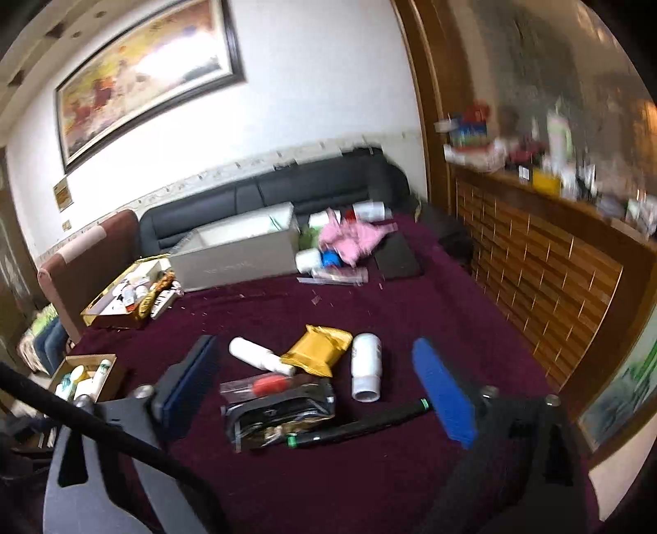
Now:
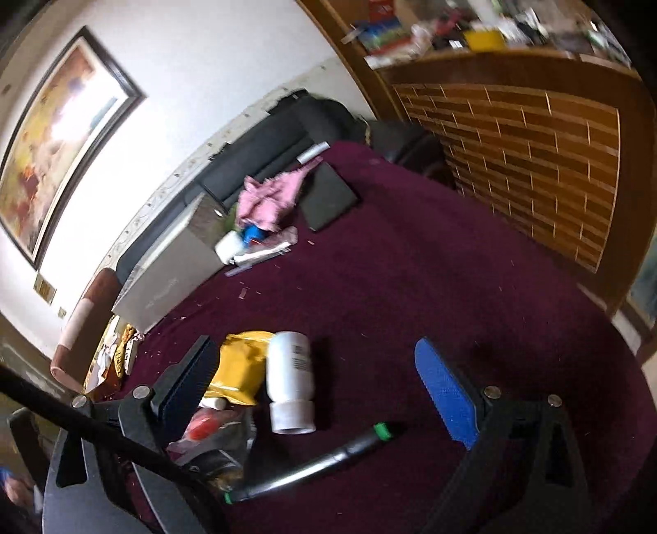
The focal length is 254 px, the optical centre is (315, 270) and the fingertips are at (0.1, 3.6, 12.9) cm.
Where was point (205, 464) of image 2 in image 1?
[285, 409]
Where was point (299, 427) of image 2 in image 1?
[374, 393]
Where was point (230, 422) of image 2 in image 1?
[310, 383]
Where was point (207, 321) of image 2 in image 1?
[274, 309]
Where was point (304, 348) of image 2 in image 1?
[381, 349]
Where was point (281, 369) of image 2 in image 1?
[368, 355]
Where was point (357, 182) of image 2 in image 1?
[422, 258]
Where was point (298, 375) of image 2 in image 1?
[378, 362]
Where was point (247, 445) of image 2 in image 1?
[328, 400]
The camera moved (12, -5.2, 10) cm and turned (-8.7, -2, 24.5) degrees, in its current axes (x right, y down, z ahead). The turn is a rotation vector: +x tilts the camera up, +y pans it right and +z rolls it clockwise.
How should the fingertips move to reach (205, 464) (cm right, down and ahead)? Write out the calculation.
In image 1: (285, 409)
Lens distortion: too large to triangulate
Depth by eye ≈ 14.5 cm
Right of the camera ≈ -8.9 cm
Down from the camera ≈ 15.6 cm
From the fingertips = (right, down, depth) − fingertips = (-8.9, 15.6, 14.5) − (0.1, 3.6, 12.9) = (-9.0, 12.0, 1.6) cm
Between the fingers? no
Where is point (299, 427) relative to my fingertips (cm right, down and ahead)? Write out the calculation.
In image 1: (374, 393)
Lens distortion: too large to triangulate
Depth by eye ≈ 14.6 cm
Right of the camera ≈ -1.0 cm
Down from the camera ≈ 10.5 cm
From the fingertips = (right, down, depth) − fingertips = (-1.0, 10.5, 14.6) − (0.1, 3.6, 12.9) = (-1.1, 6.9, 1.7) cm
Between the fingers? no
